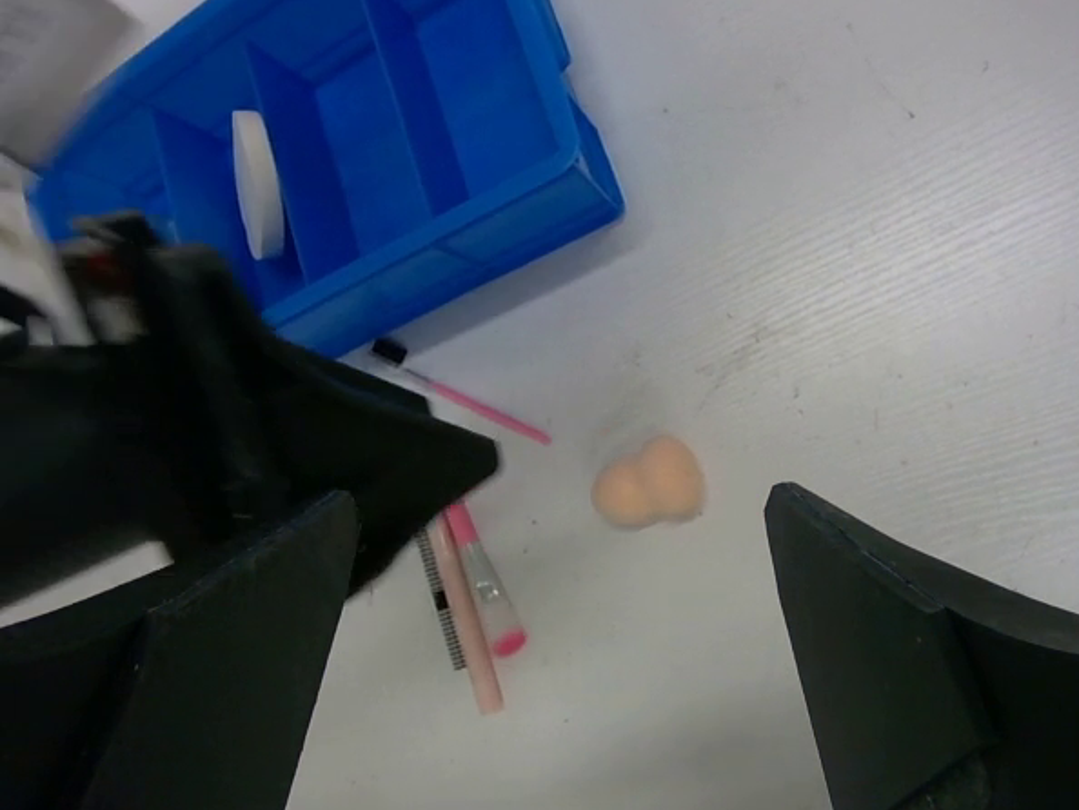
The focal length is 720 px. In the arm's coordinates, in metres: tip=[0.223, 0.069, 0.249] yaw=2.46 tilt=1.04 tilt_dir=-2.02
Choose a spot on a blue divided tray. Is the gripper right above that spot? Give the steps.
Blue divided tray: at (442, 158)
Going straight down, the gripper lands at: (748, 495)
Error right in the image ≈ -0.158 m
Error up in the image ≈ 0.192 m
Image right, in the arm's axes = (cos(yaw), sin(yaw)) = (cos(2.46), sin(2.46)) = (-0.777, 0.630)
Image up, in the arm's axes = (-sin(yaw), cos(yaw)) = (-0.630, -0.777)
Move = error right × image right + error up × image up = -0.158 × (-0.777, 0.630) + 0.192 × (-0.630, -0.777) = (0.002, -0.249) m
Target = tip + move = (0.223, 0.069) + (0.002, -0.249) = (0.225, -0.180) m
Distance to move = √(0.002² + (-0.249)²) = 0.249 m
Lined up (within 0.02 m)? 0.249 ≥ 0.02, so no
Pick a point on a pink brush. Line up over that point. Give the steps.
Pink brush: at (505, 634)
Going straight down, the gripper lands at: (748, 495)
Error right in the image ≈ -0.136 m
Error up in the image ≈ -0.075 m
Image right, in the arm's axes = (cos(yaw), sin(yaw)) = (cos(2.46), sin(2.46)) = (-0.777, 0.630)
Image up, in the arm's axes = (-sin(yaw), cos(yaw)) = (-0.630, -0.777)
Move = error right × image right + error up × image up = -0.136 × (-0.777, 0.630) + (-0.075) × (-0.630, -0.777) = (0.153, -0.027) m
Target = tip + move = (0.223, 0.069) + (0.153, -0.027) = (0.376, 0.042) m
Distance to move = √(0.153² + (-0.027)²) = 0.155 m
Lined up already (within 0.02 m)? 0.155 ≥ 0.02, so no
